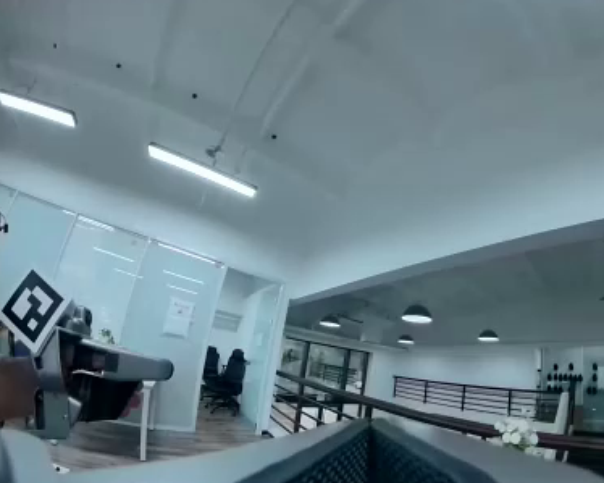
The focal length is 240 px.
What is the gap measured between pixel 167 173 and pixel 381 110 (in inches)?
115.60

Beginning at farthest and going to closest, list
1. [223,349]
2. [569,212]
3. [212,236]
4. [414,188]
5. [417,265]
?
[223,349]
[212,236]
[414,188]
[417,265]
[569,212]

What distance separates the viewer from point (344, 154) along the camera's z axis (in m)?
3.080

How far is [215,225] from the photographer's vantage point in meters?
3.697

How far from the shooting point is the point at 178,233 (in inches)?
135.67

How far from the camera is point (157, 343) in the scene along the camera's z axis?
289.0 cm

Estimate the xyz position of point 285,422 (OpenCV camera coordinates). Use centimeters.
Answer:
(-41.2, 270.7, 318.4)

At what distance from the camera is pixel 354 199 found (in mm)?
3218

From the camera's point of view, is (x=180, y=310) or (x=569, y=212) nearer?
(x=569, y=212)

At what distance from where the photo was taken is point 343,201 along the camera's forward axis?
11.570 ft

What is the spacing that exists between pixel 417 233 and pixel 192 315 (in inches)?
115.66

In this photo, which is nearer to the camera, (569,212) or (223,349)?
(569,212)

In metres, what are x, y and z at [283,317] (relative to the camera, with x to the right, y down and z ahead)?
(-0.315, 1.139, 3.690)

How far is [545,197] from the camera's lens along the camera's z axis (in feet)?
3.384

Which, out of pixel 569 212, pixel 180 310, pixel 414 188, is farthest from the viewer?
pixel 180 310

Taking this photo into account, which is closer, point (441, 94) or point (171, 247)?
point (441, 94)

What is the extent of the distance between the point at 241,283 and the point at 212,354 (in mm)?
1888

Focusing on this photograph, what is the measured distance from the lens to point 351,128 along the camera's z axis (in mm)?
2750

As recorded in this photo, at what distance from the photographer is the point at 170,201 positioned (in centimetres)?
351.2

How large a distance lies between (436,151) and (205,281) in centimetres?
322.8

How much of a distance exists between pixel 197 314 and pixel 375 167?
2.992 metres

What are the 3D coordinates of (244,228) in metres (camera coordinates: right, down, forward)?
(-0.864, -0.204, 3.862)

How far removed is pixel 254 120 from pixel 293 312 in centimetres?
496.2
